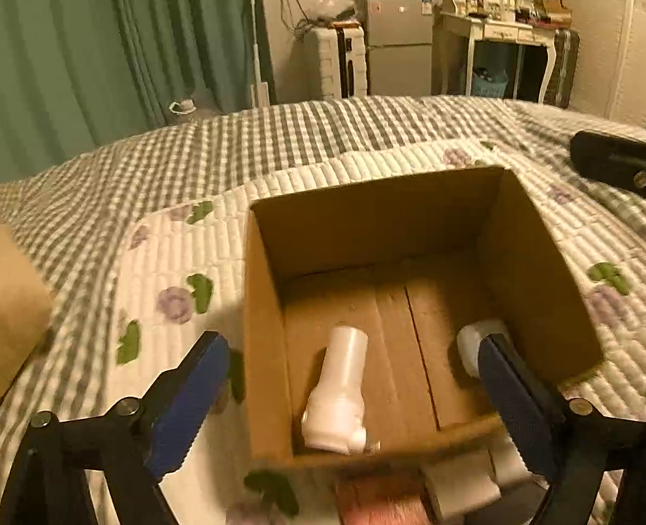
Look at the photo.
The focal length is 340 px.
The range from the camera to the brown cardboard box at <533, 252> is 237 mm.
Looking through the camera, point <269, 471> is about 232 mm away.
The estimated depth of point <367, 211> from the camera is 280 mm.
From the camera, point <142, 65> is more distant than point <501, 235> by 1447 mm.
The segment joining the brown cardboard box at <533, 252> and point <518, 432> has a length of 205 mm.
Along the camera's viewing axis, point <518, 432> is 77 mm out.
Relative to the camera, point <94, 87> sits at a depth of 1284 mm.
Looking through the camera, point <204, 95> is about 1979 mm away.
